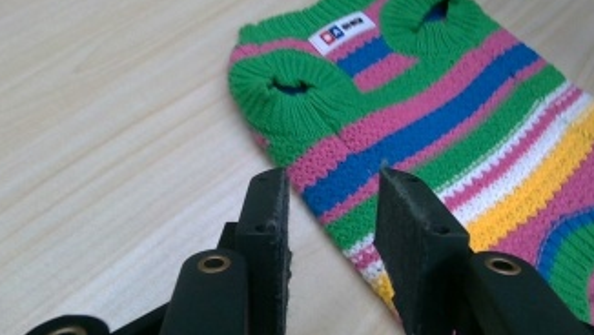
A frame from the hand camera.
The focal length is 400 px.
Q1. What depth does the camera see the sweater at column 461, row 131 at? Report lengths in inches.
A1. Roughly 8in from the viewpoint.

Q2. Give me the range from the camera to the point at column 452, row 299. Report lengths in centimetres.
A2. Looks like 8cm.

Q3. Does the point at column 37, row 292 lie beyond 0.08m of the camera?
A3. yes

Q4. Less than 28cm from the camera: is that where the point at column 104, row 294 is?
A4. yes

